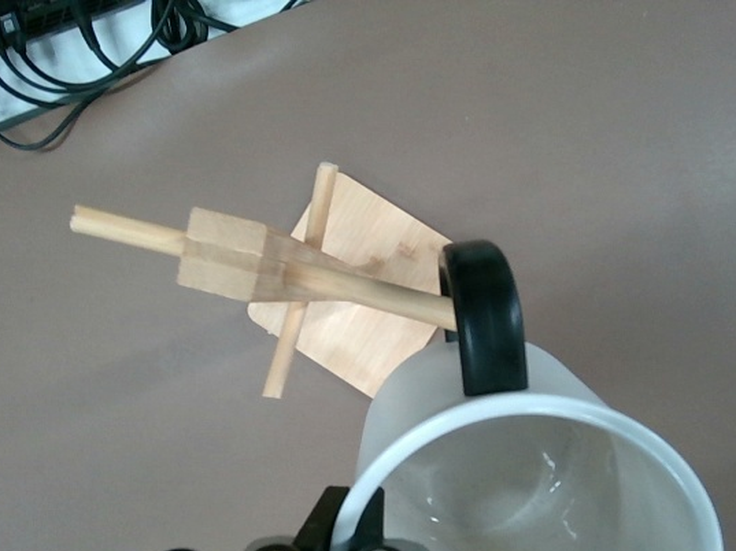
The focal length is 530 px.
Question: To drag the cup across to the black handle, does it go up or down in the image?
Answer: Up

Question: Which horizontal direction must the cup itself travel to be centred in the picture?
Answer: Left

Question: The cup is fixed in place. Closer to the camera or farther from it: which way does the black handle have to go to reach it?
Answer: Farther

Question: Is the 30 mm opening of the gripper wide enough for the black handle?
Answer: Yes

